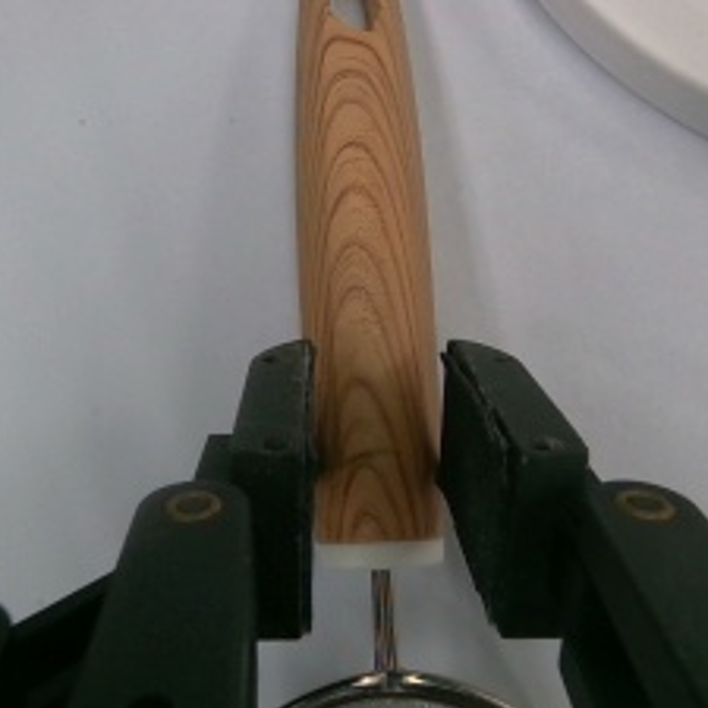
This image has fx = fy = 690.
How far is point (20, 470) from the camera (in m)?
0.15
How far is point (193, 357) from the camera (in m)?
0.14
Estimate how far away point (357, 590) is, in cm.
13.1
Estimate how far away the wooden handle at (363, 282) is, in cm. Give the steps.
Actual size ≈ 2.2 cm
Edge pixels: (303, 287), (429, 278)
Size in the image = √((429 − 303)² + (287 − 278)²) = 126 px
Depth = focal length × actual size ÷ size in the image = 690 × 2.2 ÷ 126 = 12.0 cm
